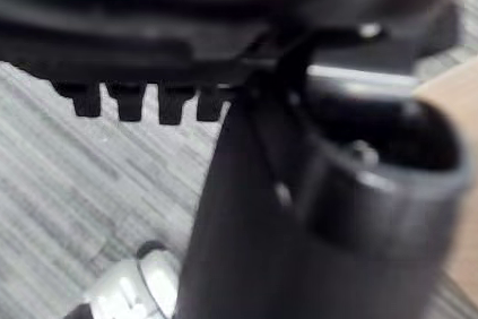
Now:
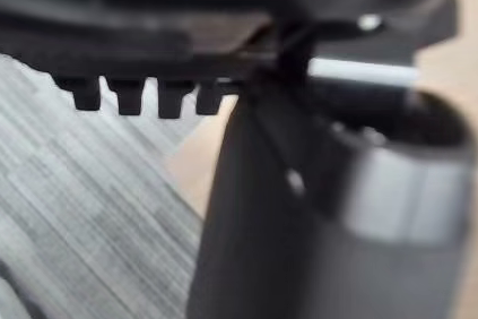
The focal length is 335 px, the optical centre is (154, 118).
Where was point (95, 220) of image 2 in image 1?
hidden
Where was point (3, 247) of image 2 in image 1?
[179, 233]
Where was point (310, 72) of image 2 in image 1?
moved
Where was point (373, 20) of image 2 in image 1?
moved
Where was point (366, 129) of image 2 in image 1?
on the gripper
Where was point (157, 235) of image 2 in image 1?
hidden
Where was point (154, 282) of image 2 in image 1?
hidden
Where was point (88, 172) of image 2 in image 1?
hidden
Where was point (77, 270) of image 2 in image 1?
hidden
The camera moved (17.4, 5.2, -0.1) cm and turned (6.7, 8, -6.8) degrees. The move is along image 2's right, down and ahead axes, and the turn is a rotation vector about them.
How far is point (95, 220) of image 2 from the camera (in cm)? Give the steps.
In image 1: hidden, so can't triangulate
Estimated depth ~ 56.8 cm
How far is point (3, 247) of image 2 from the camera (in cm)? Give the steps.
In image 1: (179, 233)
Lens distortion: small
With the camera's turn undone = (179, 233) rotated by (-6.7, -8, 6.8) degrees = (115, 279)
Shift in x = 115 - 3 = 112 px
Pixels from centre = 115 - 154 = -39 px
Depth = (focal length * move right - pixels from centre * move ahead) / shift = (335 * 17.4 - (-39) * (-0.1)) / 112 = (5829 - 3.9) / 112 = 5825.1 / 112 = 52.0 cm
